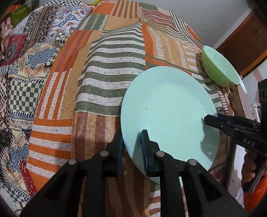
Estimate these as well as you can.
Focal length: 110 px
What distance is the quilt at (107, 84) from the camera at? 14.6 cm.
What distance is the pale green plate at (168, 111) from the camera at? 15.3 cm.
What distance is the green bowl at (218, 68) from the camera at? 17.0 cm.
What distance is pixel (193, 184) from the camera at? 4.7 cm.
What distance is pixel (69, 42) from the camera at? 21.8 cm.
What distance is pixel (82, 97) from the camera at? 12.9 cm.
